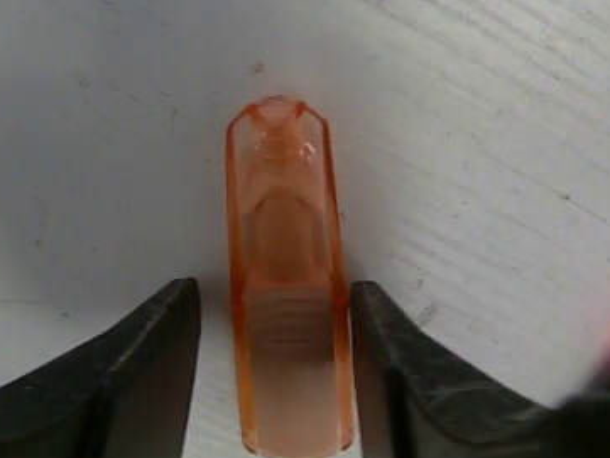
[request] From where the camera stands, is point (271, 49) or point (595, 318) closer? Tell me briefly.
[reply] That would be point (271, 49).
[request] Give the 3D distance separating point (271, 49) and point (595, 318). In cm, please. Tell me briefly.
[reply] Estimated: 9.8 cm.
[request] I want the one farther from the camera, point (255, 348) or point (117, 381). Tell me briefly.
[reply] The more distant is point (255, 348).
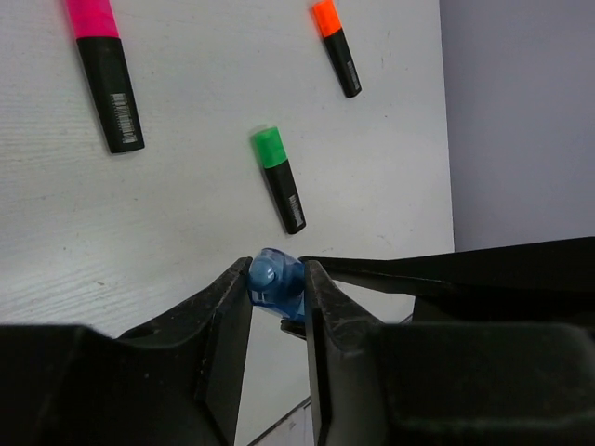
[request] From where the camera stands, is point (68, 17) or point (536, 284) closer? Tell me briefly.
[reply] That would be point (536, 284).
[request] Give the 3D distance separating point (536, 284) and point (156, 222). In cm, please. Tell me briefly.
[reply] Estimated: 24.3 cm.
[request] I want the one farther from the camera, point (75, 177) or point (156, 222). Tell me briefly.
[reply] The more distant is point (156, 222).
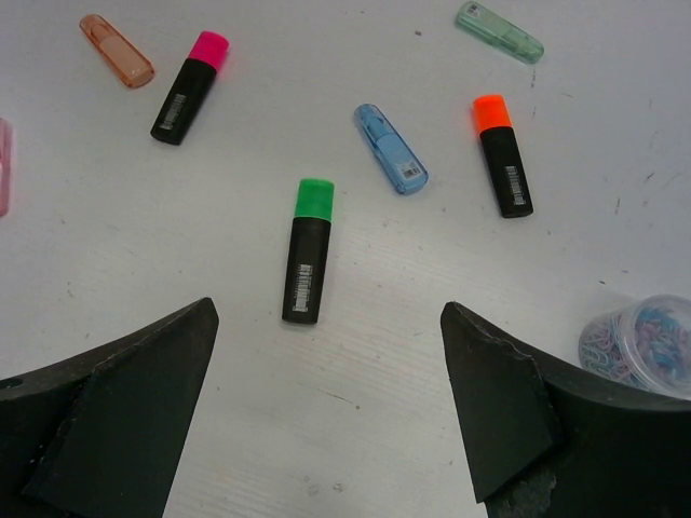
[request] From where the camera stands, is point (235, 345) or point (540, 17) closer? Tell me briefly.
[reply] That would be point (235, 345).
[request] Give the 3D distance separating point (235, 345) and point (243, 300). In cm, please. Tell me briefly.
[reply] Estimated: 3.1 cm.
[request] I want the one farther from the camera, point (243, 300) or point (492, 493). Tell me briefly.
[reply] The more distant is point (243, 300).
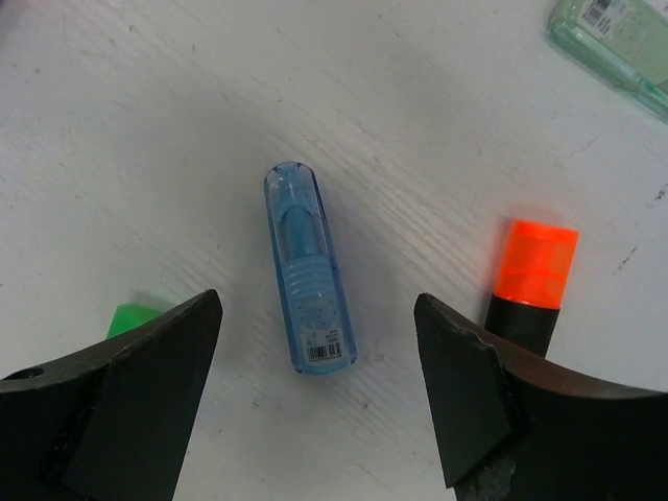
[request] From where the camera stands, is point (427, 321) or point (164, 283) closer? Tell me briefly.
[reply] That would be point (427, 321).
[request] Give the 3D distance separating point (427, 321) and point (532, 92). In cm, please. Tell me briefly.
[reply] Estimated: 10.5 cm.
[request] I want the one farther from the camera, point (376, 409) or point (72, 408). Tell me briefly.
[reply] The more distant is point (376, 409).
